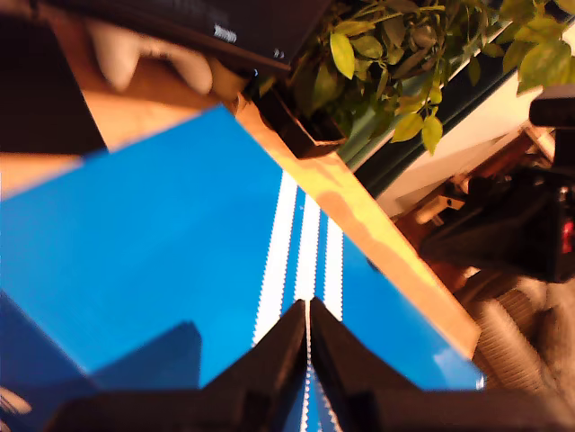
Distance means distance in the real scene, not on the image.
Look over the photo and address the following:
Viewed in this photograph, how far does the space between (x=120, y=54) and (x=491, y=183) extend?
1.285ft

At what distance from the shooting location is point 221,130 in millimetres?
315

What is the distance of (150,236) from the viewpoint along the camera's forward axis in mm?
215

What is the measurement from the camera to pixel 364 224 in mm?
654

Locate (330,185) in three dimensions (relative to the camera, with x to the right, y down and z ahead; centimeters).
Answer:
(5.3, -6.3, 65.9)

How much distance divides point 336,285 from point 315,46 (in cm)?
40.3

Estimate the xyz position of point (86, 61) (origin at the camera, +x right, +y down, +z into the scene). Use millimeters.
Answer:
(-234, -180, 452)

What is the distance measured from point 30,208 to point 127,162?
63 mm

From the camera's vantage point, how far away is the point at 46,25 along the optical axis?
0.434 metres

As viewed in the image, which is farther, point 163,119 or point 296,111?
point 296,111

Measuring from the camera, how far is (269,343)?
9.9 cm

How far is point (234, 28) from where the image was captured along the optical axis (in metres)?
0.385

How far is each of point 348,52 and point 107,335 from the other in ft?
1.490

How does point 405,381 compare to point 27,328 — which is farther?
point 27,328

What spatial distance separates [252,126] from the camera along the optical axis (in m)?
0.613

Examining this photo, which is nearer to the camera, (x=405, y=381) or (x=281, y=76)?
(x=405, y=381)

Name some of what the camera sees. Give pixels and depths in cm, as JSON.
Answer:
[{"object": "potted plant", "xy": [404, 63], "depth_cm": 59.6}, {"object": "striped lid", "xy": [180, 243], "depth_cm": 22.4}]

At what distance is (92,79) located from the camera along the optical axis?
442 millimetres
